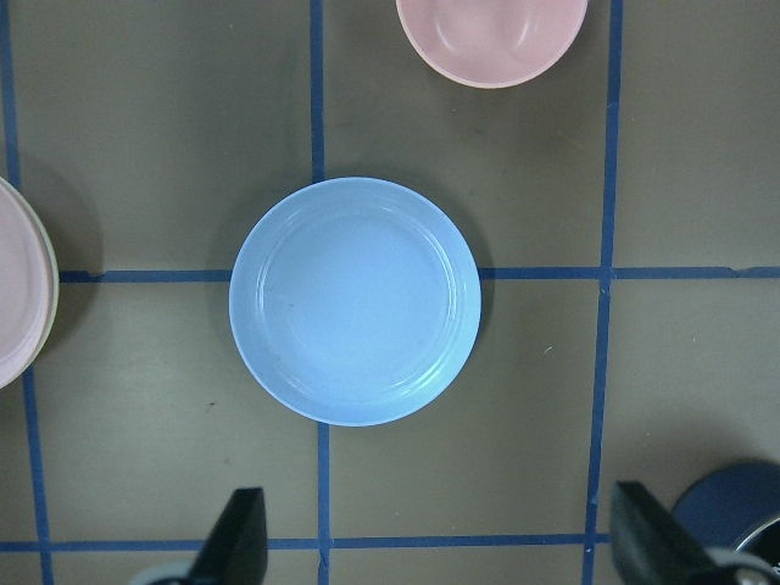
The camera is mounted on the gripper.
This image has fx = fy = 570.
Question: Considering only the image's vertical axis, to reach the light blue plate seen at [356, 304], which way does the pink plate seen at [483, 43] need to move?
Answer: Down

Question: I need the light blue plate seen at [356, 304] lined up with the gripper without moving the gripper. Should I move it left or right, as it appears in the image?
Answer: Right

Question: Toward the pink plate seen at [483, 43]: must the light blue plate seen at [356, 304] shift left or right in the frame?
Answer: Right

